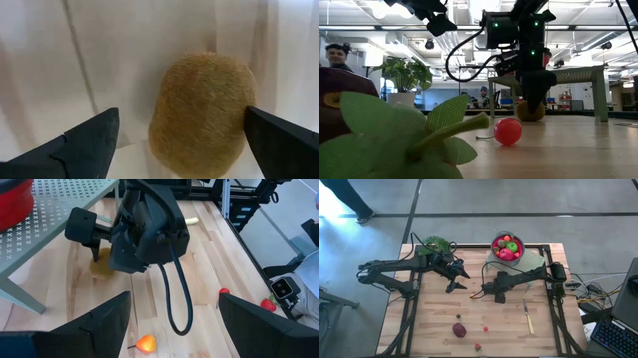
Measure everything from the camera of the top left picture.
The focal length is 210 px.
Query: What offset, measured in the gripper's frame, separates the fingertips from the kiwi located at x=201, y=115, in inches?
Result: Right 0.3 inches, up 0.2 inches, back 0.3 inches.
